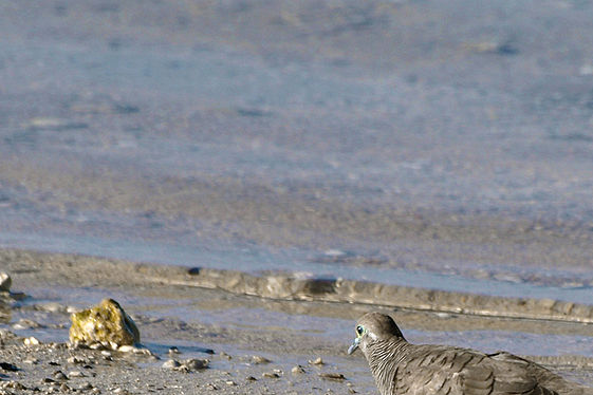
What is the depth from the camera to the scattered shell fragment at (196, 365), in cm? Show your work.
Edge pixels: (179, 365), (209, 364)
Actual size parallel to the image plane ~ 17.4 cm
Size in pixels = sqrt((209 - 179)**2 + (365 - 364)**2) = 30 px
Focal length ~ 2360 px
Depth = focal length * actual size / size in pixels = 2360 * 17.4 / 30 = 1368.8 cm
